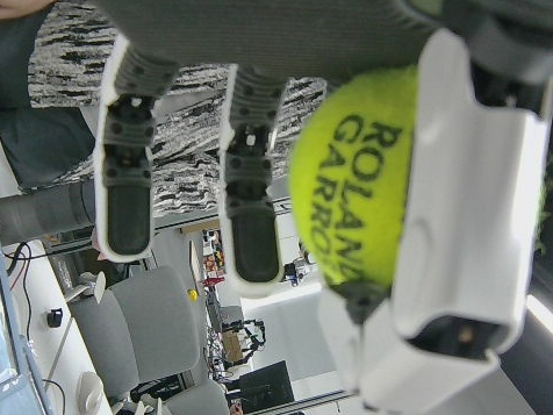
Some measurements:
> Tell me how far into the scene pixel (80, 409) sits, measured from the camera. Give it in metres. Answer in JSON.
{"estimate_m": 1.115}
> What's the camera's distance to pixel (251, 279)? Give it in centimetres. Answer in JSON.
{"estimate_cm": 19.2}
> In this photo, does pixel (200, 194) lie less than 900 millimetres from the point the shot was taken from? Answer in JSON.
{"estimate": false}
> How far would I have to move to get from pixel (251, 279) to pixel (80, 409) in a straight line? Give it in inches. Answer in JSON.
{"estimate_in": 42.5}
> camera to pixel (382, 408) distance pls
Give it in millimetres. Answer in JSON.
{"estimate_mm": 90}
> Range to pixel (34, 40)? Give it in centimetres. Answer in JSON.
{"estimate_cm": 111.4}
